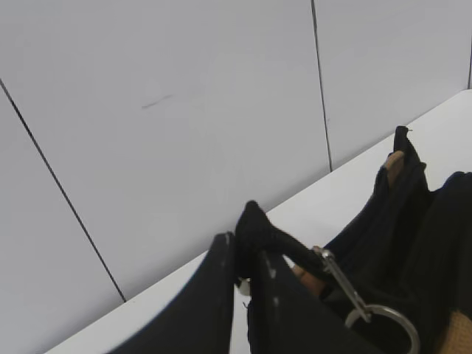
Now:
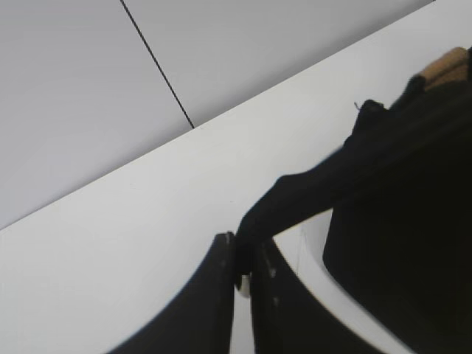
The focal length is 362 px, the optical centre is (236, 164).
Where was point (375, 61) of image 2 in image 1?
[291, 222]
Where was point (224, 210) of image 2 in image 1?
out of view
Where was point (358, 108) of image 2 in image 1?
hidden
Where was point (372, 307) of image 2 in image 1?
out of view
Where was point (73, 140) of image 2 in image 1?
out of view
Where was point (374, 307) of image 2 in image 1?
out of view
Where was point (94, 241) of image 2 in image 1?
out of view
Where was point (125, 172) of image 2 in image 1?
out of view
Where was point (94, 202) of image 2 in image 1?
out of view
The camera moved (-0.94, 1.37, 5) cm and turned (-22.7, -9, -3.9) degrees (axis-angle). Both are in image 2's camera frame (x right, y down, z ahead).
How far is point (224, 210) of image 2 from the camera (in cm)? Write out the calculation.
Same point in image 1: out of view, so can't triangulate
Depth: about 37.9 cm
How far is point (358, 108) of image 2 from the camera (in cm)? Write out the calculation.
Same point in image 1: hidden, so can't triangulate
Depth: about 40.9 cm
